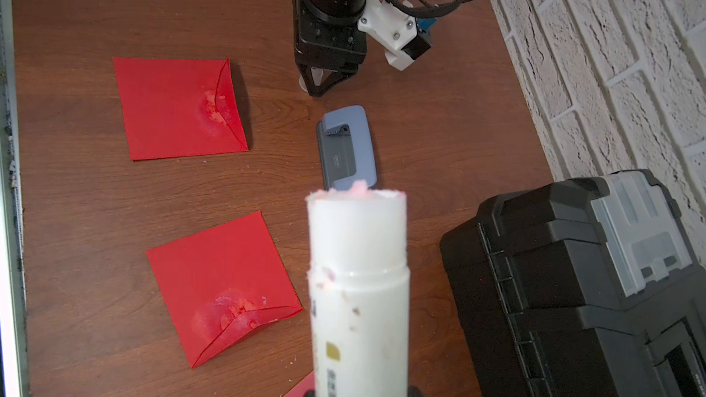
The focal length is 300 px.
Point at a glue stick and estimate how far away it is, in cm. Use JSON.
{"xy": [358, 220], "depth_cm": 6.1}
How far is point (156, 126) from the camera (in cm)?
30.6
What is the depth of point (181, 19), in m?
0.345
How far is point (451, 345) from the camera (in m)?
0.381
